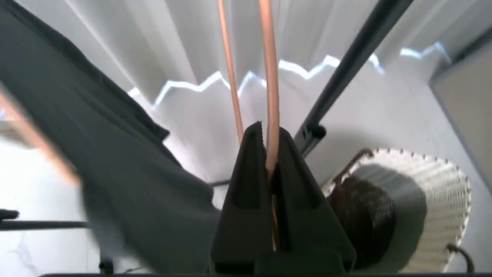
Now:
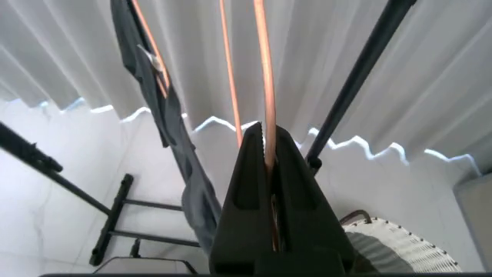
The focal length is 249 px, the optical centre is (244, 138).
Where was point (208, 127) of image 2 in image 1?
[169, 96]
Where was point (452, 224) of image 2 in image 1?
[433, 119]
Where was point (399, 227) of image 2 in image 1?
[401, 151]
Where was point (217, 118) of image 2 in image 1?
[174, 81]
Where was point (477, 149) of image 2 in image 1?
[446, 37]
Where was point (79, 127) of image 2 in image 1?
[19, 143]
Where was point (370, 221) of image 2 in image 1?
[372, 154]
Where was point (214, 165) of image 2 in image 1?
[191, 136]
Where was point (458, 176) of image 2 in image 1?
[431, 69]
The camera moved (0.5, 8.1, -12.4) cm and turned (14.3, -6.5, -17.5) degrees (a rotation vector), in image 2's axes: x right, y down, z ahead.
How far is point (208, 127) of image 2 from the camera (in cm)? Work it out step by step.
Same point in image 1: (169, 96)
Lens distortion: small
Corrected for the turn = (169, 96) rotated by (-14.3, 6.5, 17.5) degrees = (206, 142)
Disparity in y = 142 - 127 = 15 px
Pixels from centre = 142 - 138 = 4 px
Depth = (focal length * move down - pixels from centre * move ahead) / disparity = (249 * 8.1 - 4 * (-12.4)) / 15 = (2016.9 - (-49.6)) / 15 = 2066.5 / 15 = 137.8 cm
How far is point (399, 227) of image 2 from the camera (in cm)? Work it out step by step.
Same point in image 1: (401, 151)
Lens distortion: small
Corrected for the turn = (401, 151) rotated by (-14.3, 6.5, 17.5) degrees = (434, 279)
Disparity in y = 279 - 227 = 52 px
Pixels from centre = 279 - 138 = 141 px
Depth = (focal length * move down - pixels from centre * move ahead) / disparity = (249 * 8.1 - 141 * (-12.4)) / 52 = (2016.9 - (-1748.4)) / 52 = 3765.3 / 52 = 72.4 cm
